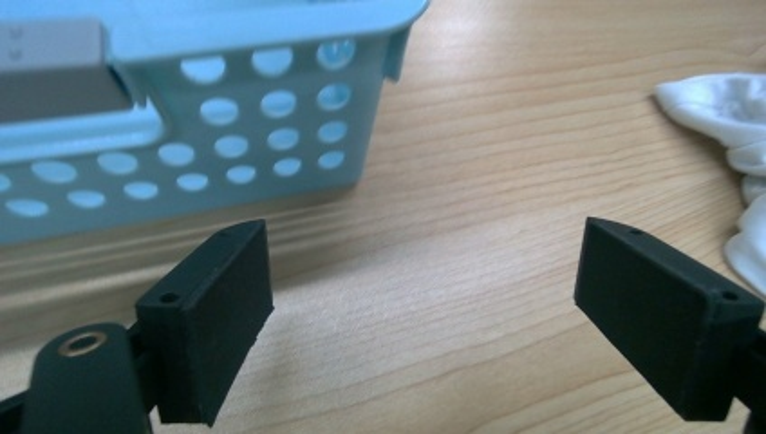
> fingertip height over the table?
The tips are 3.5cm up.
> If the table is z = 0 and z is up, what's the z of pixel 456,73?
Its height is 0.0cm.
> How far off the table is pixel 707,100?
Its height is 1.6cm.
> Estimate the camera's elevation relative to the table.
The camera is at 13.7cm.
